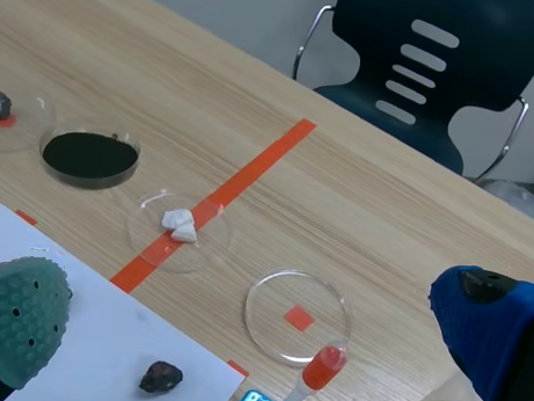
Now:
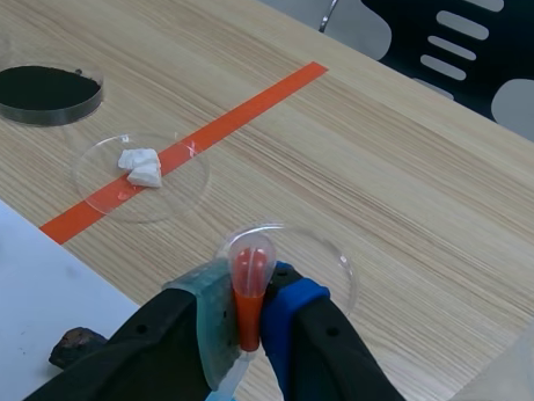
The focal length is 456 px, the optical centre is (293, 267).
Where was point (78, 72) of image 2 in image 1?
[114, 137]
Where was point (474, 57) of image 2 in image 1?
[433, 85]
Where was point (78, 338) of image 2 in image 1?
[161, 370]
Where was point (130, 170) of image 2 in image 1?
[173, 229]
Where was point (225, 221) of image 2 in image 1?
[248, 269]
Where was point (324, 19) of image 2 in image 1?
[301, 48]
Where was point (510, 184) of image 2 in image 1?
[462, 227]
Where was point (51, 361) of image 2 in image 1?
[141, 386]
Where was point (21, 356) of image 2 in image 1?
[115, 382]
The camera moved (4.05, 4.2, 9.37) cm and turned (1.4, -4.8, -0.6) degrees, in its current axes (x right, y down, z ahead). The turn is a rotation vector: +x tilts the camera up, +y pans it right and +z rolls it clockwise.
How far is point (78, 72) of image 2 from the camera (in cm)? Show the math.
Match in image 1: (114, 137)
Lens distortion: small
Without the rotation = (114, 137) rotated by (-1.4, 4.8, 0.6) degrees = (159, 151)
Disparity in x = 159 - 78 = 81 px
Pixels from centre = 159 - 293 = -134 px
Depth = (focal length × move right - pixels from centre × move ahead) / disparity = (456 × 4.05 - (-134) × 9.37) / 81 = (1846.8 - (-1255.58)) / 81 = 3102.38 / 81 = 38.3 cm
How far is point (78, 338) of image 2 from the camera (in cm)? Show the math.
Match in image 1: (161, 370)
Lens distortion: small
Without the rotation = (161, 370) rotated by (-1.4, 4.8, 0.6) degrees = (200, 378)
Disparity in x = 200 - 78 = 122 px
Pixels from centre = 200 - 293 = -93 px
Depth = (focal length × move right - pixels from centre × move ahead) / disparity = (456 × 4.05 - (-93) × 9.37) / 122 = (1846.8 - (-871.41)) / 122 = 2718.21 / 122 = 22.3 cm
